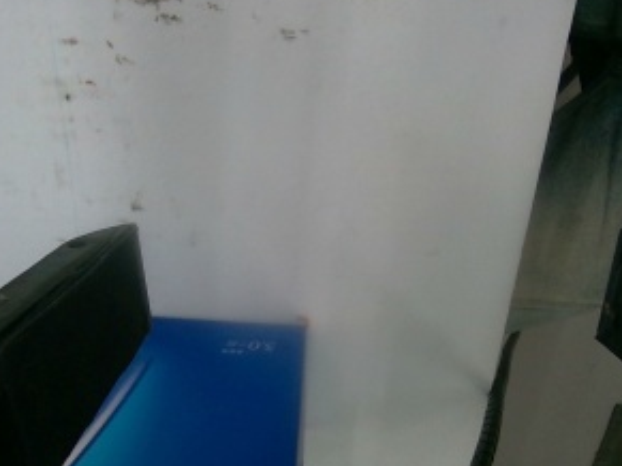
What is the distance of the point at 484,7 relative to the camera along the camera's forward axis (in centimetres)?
25.4

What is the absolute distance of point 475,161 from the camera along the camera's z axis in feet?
0.930

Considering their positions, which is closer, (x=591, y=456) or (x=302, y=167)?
(x=302, y=167)

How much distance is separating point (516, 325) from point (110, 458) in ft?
1.336

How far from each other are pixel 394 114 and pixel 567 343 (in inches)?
39.59

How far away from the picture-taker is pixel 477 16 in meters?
0.255

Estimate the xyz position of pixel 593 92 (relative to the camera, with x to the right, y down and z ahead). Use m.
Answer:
(0.269, -0.133, 0.427)

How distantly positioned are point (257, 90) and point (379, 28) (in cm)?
7.9

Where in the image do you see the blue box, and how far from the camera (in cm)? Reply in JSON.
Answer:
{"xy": [195, 407], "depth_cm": 24.9}

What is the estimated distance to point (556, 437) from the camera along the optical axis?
1158mm

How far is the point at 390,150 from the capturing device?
0.928 ft

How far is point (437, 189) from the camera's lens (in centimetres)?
29.0

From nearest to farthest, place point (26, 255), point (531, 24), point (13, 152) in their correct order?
point (531, 24) → point (13, 152) → point (26, 255)

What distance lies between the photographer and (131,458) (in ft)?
0.708

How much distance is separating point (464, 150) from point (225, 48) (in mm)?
155

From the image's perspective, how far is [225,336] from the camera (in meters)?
0.308

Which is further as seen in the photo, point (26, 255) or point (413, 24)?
point (26, 255)

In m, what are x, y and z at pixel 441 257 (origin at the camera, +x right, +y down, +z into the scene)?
(0.087, 0.016, 0.306)
